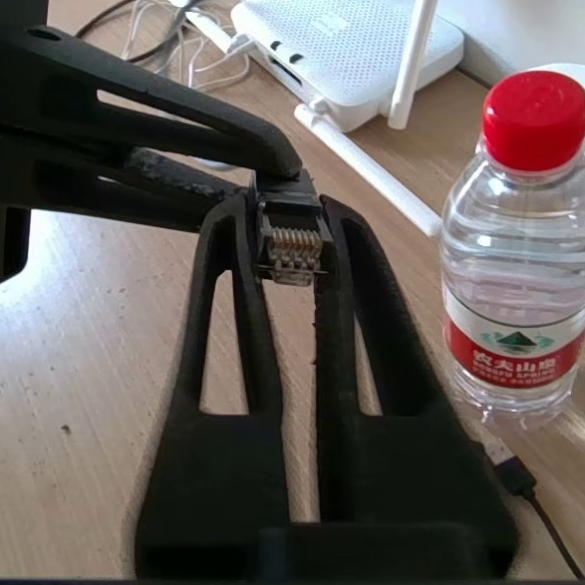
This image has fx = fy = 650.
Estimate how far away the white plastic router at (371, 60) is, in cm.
52.5
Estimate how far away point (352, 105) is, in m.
0.46
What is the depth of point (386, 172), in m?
0.44
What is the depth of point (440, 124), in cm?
47.8
